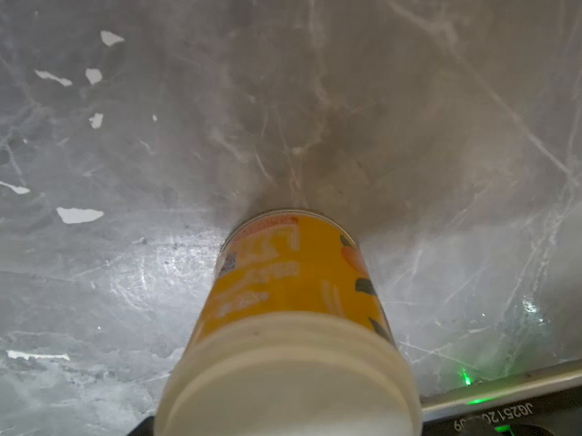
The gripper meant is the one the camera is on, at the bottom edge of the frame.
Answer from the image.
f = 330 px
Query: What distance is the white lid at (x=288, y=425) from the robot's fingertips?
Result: Roughly 0.9 in
